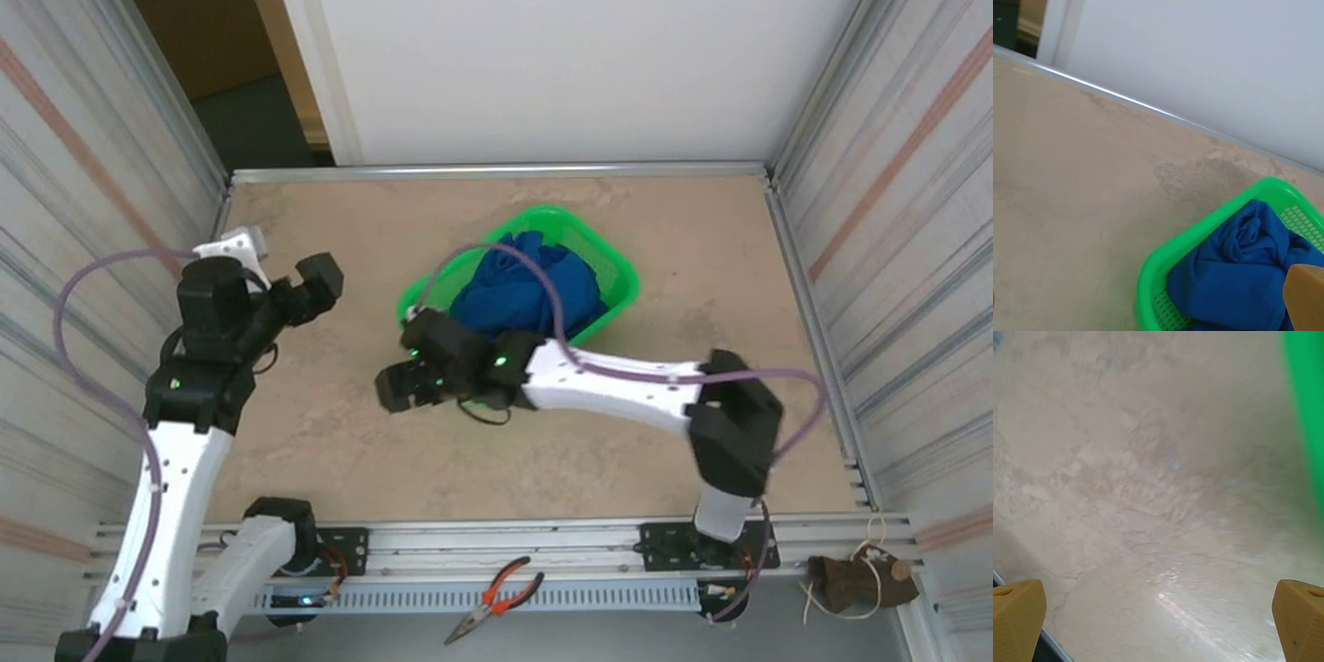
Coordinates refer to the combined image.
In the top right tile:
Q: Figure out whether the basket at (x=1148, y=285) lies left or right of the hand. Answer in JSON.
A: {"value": "right"}
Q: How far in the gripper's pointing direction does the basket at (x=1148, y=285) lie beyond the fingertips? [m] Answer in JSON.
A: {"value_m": 0.155}
